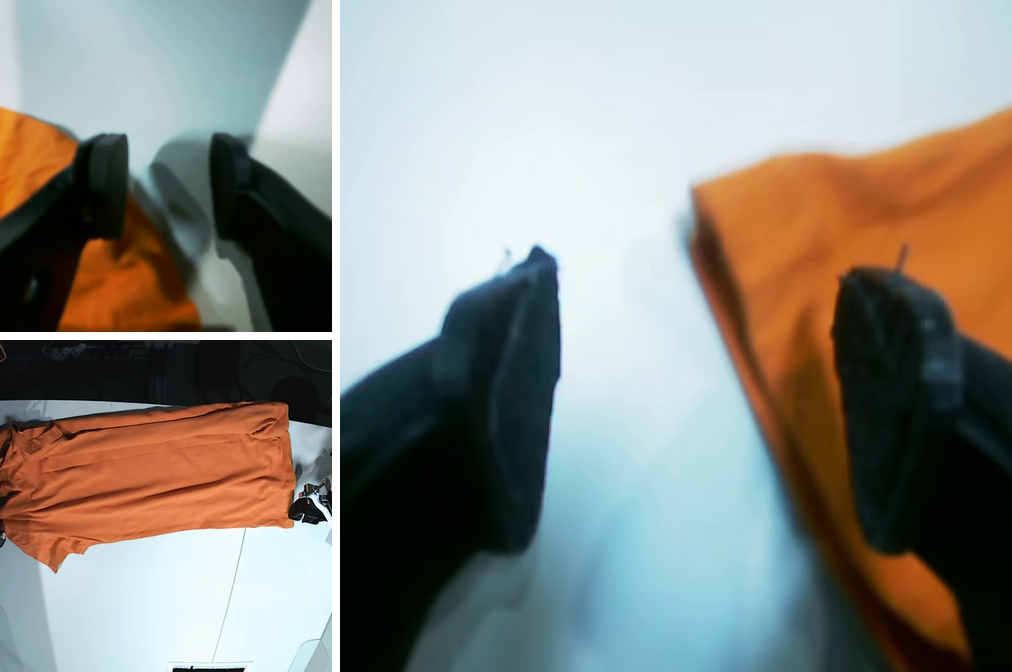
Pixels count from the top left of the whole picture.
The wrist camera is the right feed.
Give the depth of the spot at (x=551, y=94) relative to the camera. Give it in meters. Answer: 0.135
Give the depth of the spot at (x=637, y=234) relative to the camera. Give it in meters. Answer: 0.136
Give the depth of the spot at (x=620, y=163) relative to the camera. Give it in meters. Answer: 0.136
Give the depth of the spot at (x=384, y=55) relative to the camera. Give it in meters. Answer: 0.129
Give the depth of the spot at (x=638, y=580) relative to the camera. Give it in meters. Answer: 0.132
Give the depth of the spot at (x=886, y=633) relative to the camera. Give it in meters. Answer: 0.137
